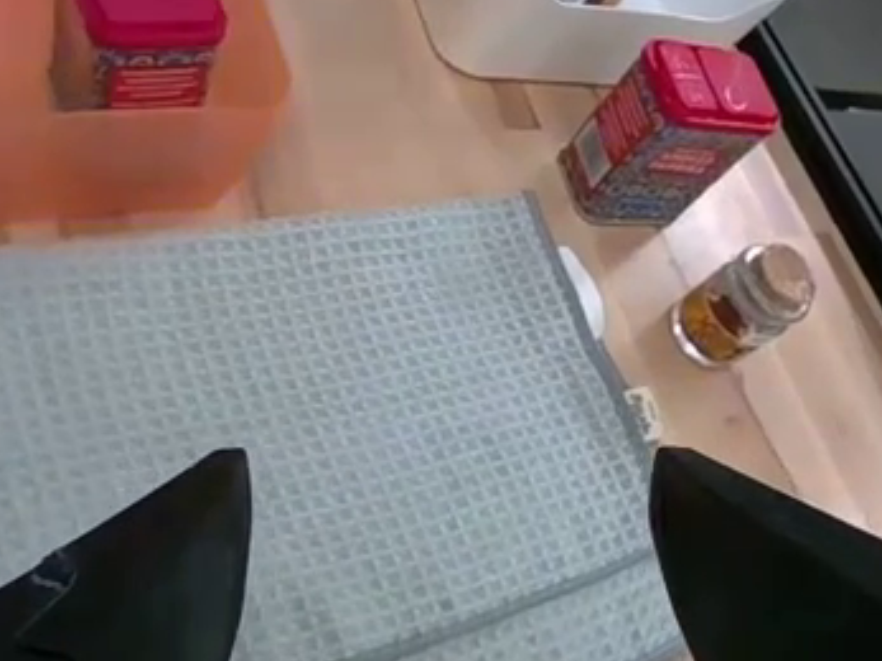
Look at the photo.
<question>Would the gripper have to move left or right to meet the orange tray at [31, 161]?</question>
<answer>Left.</answer>
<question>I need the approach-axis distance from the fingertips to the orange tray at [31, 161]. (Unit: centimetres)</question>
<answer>18.9 centimetres.</answer>
